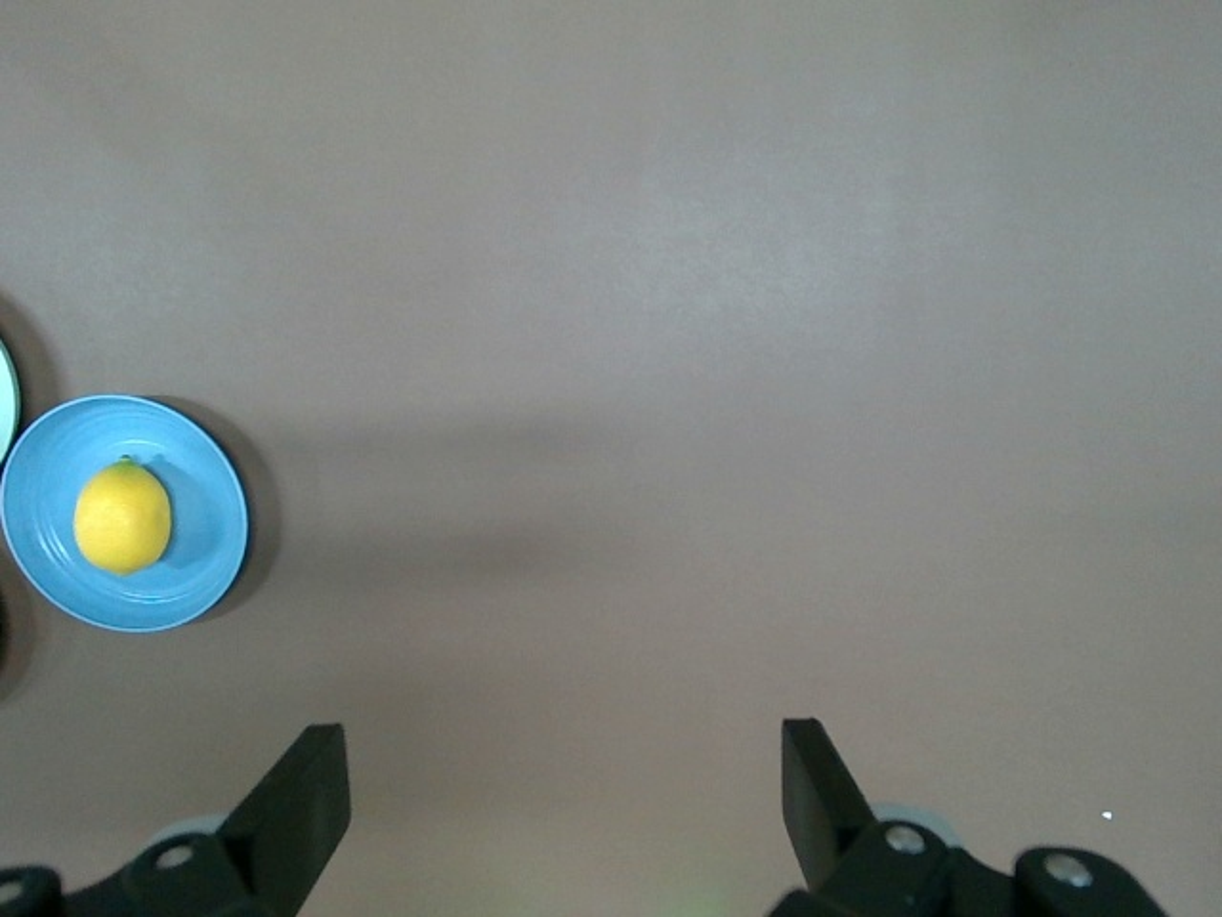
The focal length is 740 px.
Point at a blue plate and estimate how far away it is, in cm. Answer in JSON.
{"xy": [86, 434], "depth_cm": 59.2}
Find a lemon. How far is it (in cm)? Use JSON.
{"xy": [121, 524], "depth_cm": 55.7}
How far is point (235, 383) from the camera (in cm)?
60.0
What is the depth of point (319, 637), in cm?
63.8
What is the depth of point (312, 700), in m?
0.649
